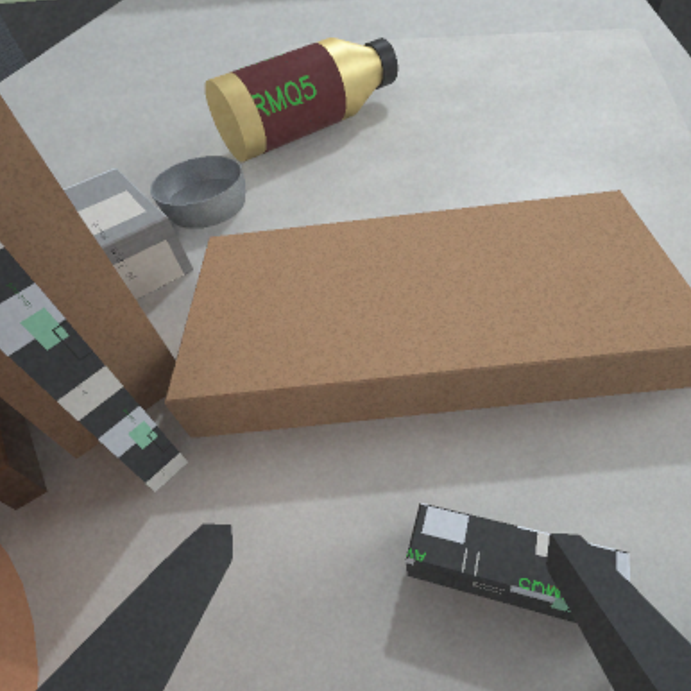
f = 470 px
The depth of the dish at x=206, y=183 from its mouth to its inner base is 1.4 cm.
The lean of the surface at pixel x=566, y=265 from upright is 90°.
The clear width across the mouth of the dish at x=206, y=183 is 5.3 cm.
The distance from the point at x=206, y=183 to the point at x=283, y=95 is 7.4 cm.
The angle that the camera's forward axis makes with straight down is 43°.
